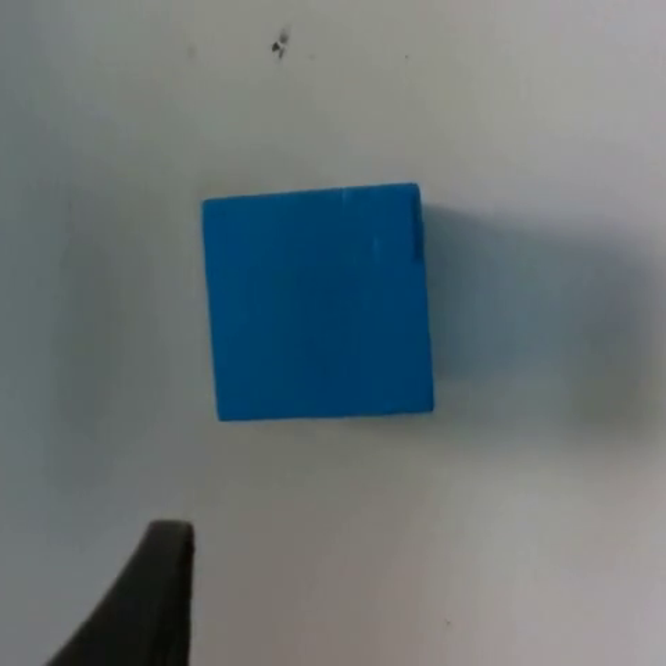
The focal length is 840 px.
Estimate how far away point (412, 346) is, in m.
0.190
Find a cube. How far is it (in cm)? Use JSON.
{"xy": [318, 301], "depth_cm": 19.3}
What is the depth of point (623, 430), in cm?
23.3
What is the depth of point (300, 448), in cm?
24.6
